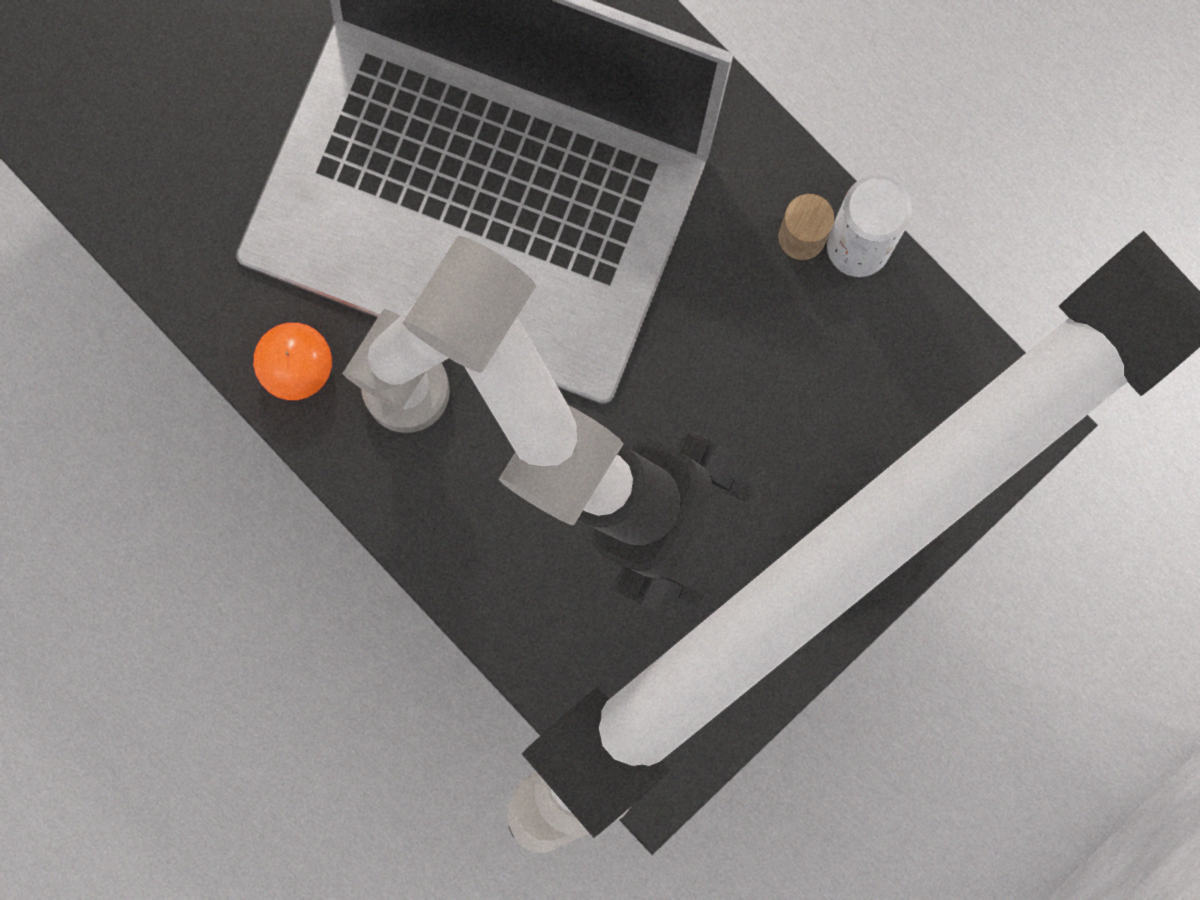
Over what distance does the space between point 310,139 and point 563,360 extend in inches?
11.11

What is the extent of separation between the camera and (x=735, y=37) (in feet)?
8.407

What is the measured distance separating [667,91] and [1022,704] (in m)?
0.960

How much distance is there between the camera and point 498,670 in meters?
1.844

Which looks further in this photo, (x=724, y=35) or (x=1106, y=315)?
(x=724, y=35)

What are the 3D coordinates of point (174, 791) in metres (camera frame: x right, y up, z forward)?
(-0.457, -0.367, 2.440)

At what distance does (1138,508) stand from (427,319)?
4.619 ft

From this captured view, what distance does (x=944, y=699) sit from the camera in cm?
245.7

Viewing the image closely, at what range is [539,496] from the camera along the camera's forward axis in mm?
1355

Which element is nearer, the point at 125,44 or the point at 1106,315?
the point at 1106,315

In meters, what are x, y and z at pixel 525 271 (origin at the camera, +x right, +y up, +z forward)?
(-0.062, 0.148, 1.879)

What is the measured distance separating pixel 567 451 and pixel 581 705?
17.3 cm

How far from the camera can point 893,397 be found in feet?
6.160

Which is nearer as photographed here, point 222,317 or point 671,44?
point 671,44

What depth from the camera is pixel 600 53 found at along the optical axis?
1767 millimetres

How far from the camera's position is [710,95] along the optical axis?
5.791ft

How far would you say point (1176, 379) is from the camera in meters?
2.509

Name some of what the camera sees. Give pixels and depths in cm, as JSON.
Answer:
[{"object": "cylinder", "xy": [806, 226], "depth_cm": 183.2}, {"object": "laptop", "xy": [495, 163], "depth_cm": 189.1}]
